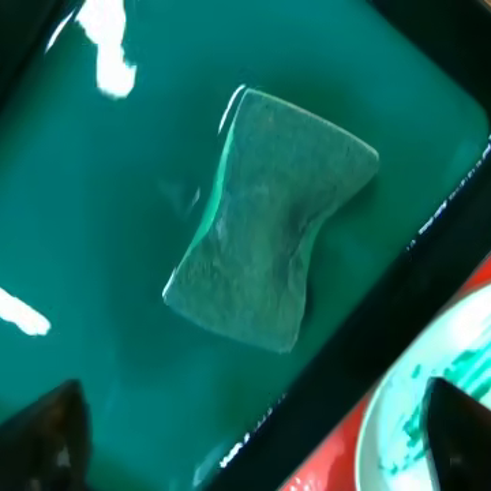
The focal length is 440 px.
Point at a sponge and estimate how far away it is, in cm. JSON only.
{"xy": [270, 217], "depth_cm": 16.4}
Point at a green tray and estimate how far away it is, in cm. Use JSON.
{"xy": [25, 177], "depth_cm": 18.2}
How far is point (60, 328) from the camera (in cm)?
19.9
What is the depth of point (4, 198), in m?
0.184
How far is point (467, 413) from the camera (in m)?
0.077
